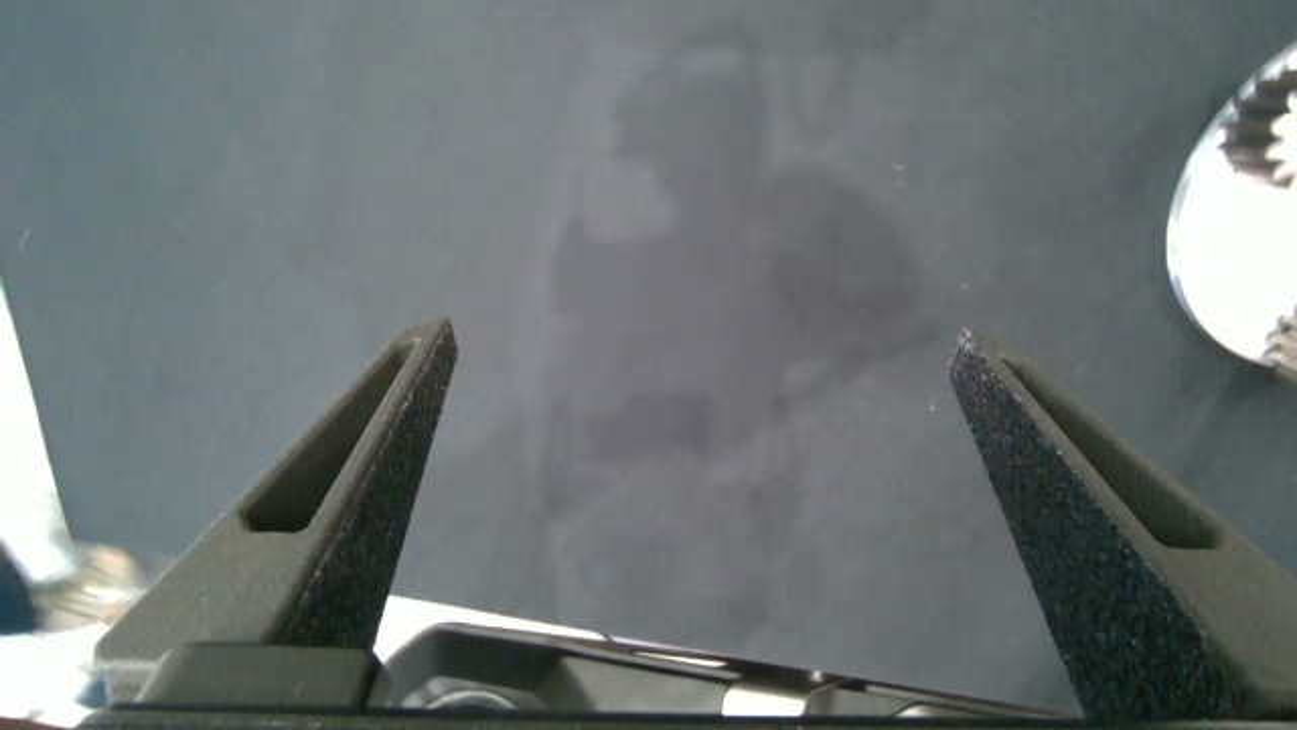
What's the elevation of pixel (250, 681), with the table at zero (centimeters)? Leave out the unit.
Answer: 24.4
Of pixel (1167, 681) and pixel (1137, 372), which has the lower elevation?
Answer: pixel (1137, 372)
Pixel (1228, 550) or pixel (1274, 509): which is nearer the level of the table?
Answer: pixel (1274, 509)
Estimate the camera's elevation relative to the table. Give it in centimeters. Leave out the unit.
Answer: 28.6
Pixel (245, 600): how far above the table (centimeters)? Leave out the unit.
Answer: 23.6
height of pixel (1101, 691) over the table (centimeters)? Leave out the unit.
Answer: 22.0
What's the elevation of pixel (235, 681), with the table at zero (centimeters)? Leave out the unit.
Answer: 24.4
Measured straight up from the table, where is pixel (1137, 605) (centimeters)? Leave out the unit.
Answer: 22.2
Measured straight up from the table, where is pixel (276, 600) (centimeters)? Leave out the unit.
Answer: 23.5
